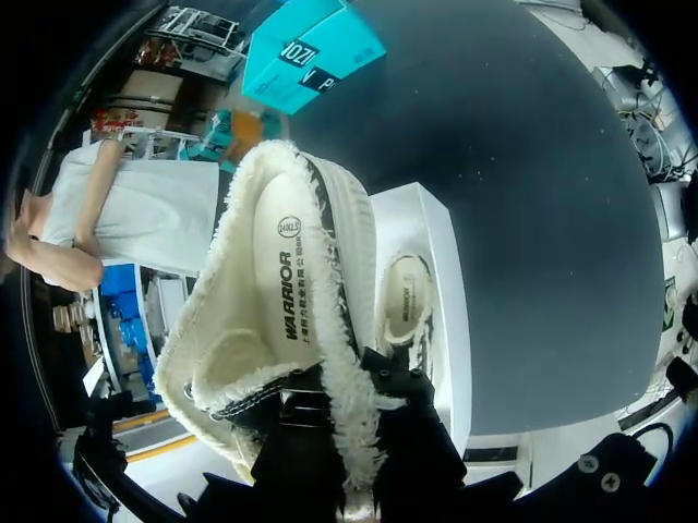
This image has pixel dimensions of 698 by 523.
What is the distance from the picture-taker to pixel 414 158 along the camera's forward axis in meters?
0.325

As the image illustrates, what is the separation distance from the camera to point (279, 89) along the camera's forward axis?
365 millimetres

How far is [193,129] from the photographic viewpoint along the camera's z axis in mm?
1631

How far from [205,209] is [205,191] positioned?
6.0 centimetres

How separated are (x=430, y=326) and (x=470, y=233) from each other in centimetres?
14.0

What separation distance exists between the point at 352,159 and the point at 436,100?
0.619 ft

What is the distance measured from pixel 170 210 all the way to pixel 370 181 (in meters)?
0.552

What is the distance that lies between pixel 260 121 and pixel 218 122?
39.6 centimetres

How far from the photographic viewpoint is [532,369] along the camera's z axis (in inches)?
9.64

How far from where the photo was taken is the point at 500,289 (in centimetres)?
27.5

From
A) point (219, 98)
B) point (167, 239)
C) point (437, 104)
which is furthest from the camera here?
point (219, 98)

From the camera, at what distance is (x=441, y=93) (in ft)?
0.929

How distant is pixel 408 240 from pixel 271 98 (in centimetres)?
44.2

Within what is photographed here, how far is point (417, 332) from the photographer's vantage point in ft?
0.843

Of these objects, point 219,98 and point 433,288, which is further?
point 219,98

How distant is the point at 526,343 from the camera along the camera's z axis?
0.253 m

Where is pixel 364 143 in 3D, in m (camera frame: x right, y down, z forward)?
(0.009, -0.229, 0.370)

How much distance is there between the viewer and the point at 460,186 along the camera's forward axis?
0.961ft

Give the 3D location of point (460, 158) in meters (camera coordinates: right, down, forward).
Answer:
(0.149, -0.164, 0.287)

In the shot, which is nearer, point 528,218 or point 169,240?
point 528,218

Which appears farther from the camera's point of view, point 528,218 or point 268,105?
point 268,105

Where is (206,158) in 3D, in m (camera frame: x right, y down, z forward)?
(-1.067, -0.780, 1.203)

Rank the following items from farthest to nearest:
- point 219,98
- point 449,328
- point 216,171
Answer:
point 219,98, point 216,171, point 449,328
